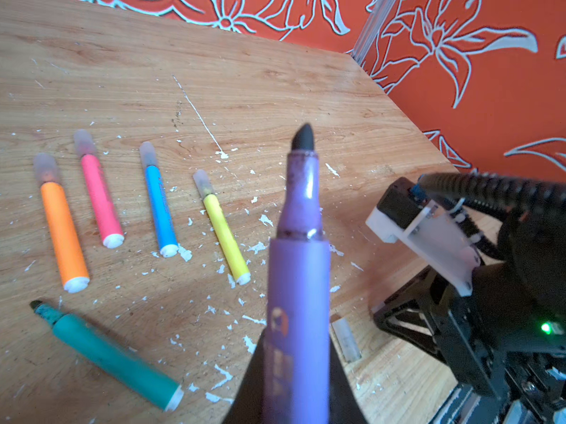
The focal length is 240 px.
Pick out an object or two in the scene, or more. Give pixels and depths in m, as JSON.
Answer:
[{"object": "uncapped green pen", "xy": [113, 357], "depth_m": 0.170}, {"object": "purple pen", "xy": [299, 279], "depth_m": 0.051}]

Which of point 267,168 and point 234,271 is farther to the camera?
point 267,168

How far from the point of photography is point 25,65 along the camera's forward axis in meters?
0.294

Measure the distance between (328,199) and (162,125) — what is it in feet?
0.808

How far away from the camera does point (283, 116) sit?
425 mm

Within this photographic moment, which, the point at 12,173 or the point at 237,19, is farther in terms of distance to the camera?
the point at 237,19

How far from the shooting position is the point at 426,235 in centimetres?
19.0

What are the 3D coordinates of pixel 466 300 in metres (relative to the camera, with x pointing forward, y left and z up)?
(0.177, -0.138, -0.062)

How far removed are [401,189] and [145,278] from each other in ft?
0.759

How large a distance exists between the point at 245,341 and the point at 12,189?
0.241m

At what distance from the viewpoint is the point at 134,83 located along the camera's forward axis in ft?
1.121

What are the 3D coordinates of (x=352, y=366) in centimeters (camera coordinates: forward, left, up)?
(23.3, -6.8, -13.9)

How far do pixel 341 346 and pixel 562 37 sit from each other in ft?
2.254

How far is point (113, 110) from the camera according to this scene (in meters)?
0.303

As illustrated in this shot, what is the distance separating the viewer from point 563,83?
44.8cm

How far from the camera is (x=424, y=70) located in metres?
0.647

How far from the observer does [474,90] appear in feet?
1.859

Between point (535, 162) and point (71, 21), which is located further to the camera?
point (535, 162)
